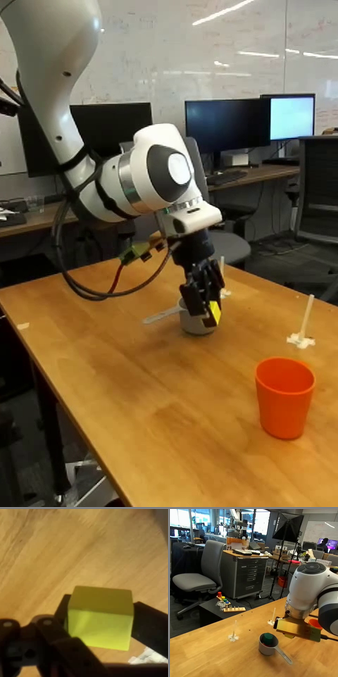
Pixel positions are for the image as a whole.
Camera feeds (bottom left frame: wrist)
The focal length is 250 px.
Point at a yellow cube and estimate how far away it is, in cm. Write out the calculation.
Position in the image: (100, 630)
Edge pixels: (67, 612), (133, 621)
Span in the image = sqrt((133 - 67)^2 + (621 - 612)^2) = 67 px
Real span ≈ 3.5 cm
Depth = focal length * real span / span in the image = 250 * 3.5 / 67 = 13.1 cm
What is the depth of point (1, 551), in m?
0.221
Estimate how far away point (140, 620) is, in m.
0.140
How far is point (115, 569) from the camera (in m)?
0.228
